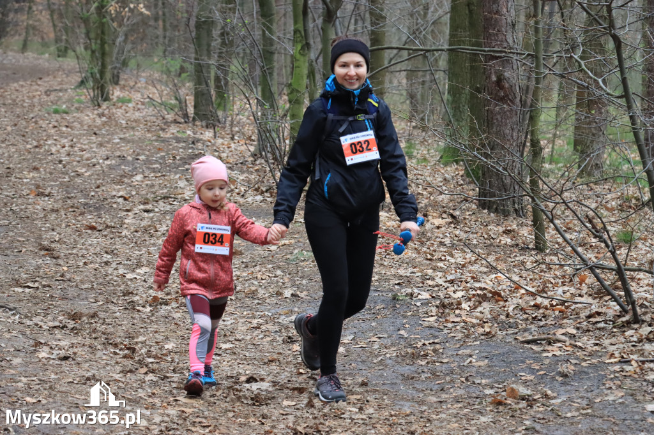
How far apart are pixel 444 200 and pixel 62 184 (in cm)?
661

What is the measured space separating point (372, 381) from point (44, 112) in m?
26.4

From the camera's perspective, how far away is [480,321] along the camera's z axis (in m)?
10.9

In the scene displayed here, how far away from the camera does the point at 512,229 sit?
17.5 metres

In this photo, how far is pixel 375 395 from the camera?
8469 millimetres

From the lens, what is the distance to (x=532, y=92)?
16625 millimetres

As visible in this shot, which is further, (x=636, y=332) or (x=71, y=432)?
(x=636, y=332)

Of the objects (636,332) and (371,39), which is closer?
(636,332)

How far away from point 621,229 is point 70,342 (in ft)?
25.7

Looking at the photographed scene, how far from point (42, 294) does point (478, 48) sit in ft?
21.6

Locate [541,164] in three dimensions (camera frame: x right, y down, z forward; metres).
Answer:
(2.14, -0.53, 12.78)

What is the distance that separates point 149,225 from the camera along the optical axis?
59.8 feet

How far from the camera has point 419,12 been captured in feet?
89.2

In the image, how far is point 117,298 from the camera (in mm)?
12977

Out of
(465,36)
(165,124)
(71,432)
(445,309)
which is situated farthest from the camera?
(165,124)

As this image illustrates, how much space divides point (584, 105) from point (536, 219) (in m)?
2.01

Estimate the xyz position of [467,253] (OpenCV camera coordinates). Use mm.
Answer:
(1716, 440, 15609)

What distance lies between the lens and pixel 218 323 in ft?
28.5

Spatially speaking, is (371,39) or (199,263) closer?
(199,263)

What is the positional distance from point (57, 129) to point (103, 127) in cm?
124

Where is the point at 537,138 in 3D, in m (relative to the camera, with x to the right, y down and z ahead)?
(2.17, -0.82, 13.18)

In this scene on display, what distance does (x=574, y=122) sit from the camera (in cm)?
1655

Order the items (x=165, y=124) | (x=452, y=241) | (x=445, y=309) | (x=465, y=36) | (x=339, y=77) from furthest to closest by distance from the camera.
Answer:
(x=165, y=124), (x=465, y=36), (x=452, y=241), (x=445, y=309), (x=339, y=77)
